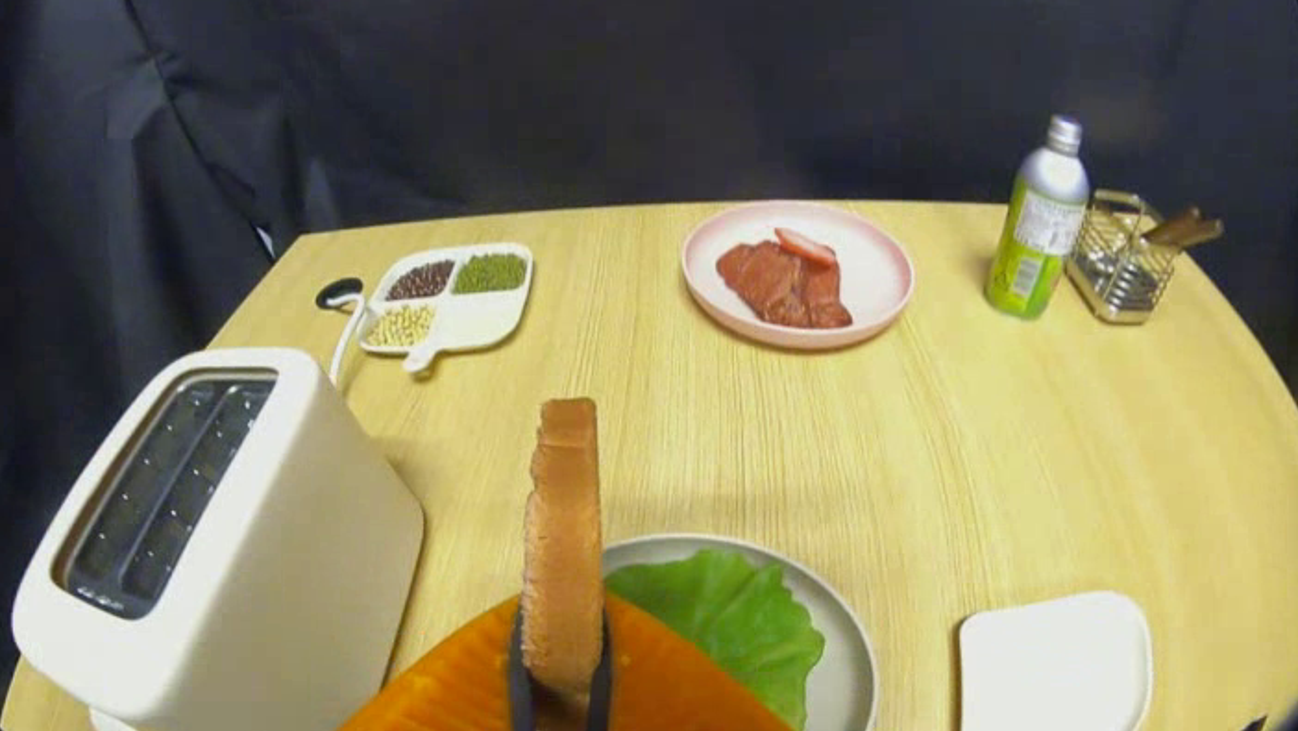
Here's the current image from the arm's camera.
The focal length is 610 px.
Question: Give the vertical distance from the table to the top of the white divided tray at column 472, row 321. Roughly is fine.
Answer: 22mm

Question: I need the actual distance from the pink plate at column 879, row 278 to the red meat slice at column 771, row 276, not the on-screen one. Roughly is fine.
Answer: 113mm

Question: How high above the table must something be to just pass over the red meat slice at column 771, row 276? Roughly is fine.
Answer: 38mm

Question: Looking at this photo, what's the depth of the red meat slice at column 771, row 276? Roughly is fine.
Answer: 487mm

